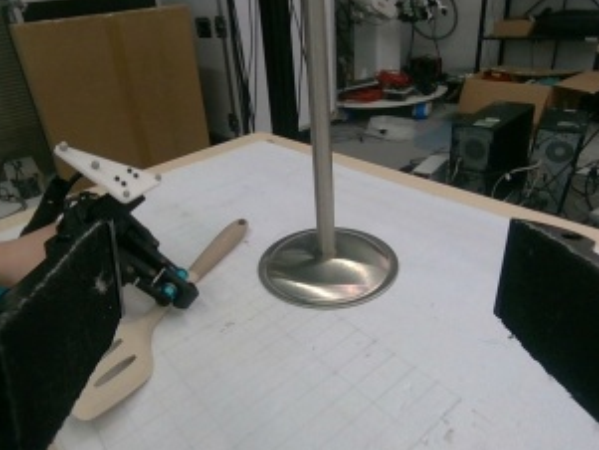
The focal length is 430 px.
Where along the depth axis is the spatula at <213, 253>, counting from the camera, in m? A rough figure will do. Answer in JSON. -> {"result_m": 0.49}
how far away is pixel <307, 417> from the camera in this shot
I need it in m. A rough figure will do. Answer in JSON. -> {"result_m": 0.31}
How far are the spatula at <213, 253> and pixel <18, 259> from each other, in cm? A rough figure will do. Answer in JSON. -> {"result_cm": 19}
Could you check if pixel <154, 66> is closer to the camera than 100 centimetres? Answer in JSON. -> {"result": false}
